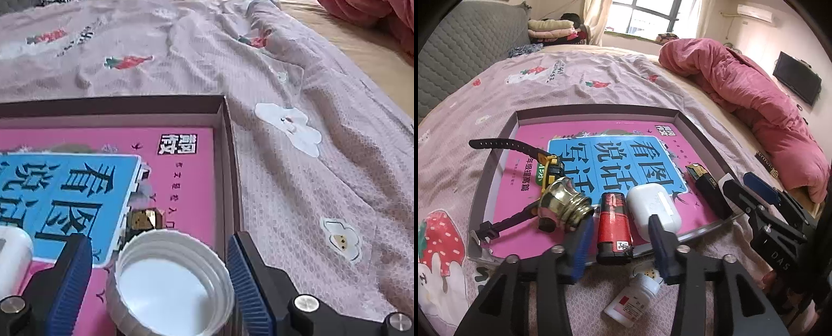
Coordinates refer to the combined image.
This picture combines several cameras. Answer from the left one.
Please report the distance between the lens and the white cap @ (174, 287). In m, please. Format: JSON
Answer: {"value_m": 0.124}
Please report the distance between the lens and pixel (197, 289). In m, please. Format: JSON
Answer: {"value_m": 0.126}
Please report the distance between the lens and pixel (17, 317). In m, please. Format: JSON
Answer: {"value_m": 0.066}
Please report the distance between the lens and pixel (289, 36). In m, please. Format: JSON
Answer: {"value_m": 0.485}
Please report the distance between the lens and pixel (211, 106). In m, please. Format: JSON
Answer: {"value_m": 0.291}
